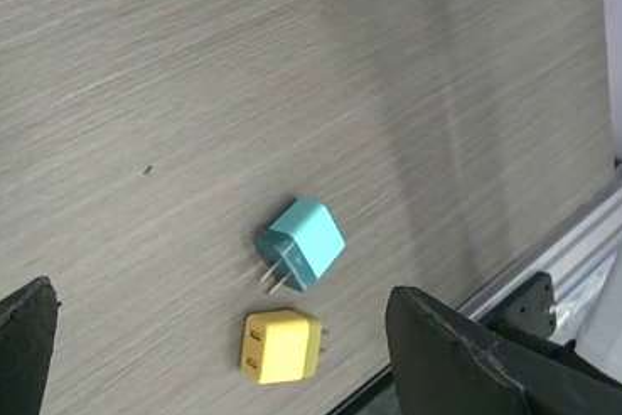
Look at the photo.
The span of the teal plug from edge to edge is 2.2 inches.
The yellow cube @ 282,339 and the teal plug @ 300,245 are 2.4 inches apart.
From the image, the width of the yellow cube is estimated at 1.9 inches.
